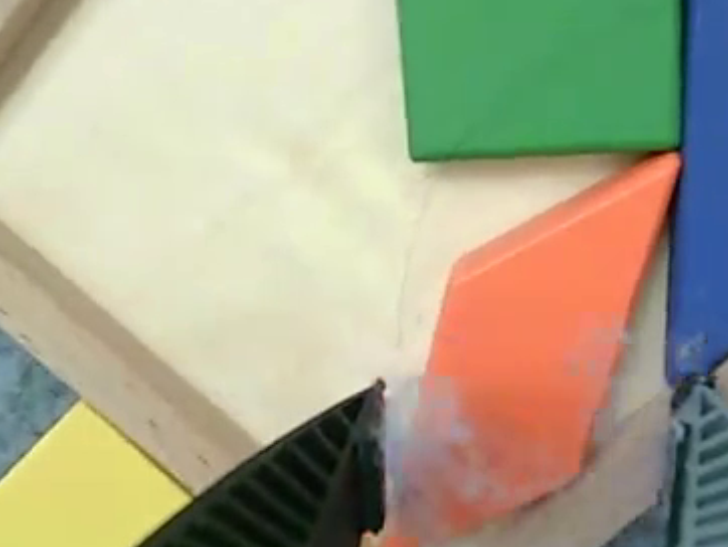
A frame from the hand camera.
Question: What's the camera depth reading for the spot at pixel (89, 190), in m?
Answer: 0.132 metres

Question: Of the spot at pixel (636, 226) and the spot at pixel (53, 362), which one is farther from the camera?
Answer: the spot at pixel (53, 362)

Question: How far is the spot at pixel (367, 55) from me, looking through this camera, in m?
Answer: 0.122 metres

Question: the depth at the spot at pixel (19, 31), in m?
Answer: 0.125 metres

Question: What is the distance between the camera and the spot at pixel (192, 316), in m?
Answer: 0.136 metres

